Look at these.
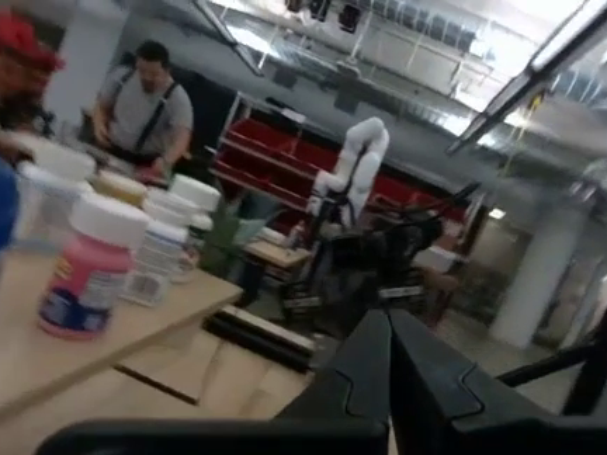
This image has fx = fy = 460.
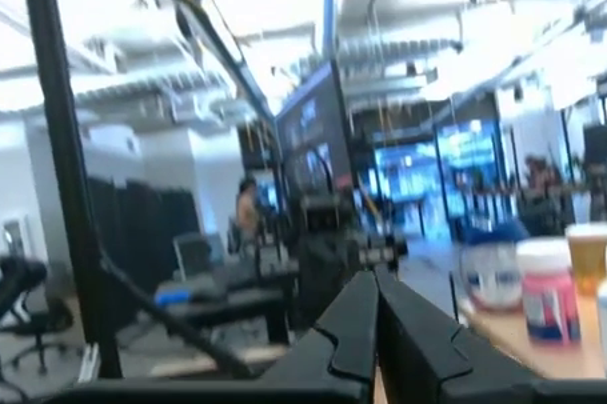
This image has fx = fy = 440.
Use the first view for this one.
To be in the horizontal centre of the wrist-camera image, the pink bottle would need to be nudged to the right.
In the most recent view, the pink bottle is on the right.
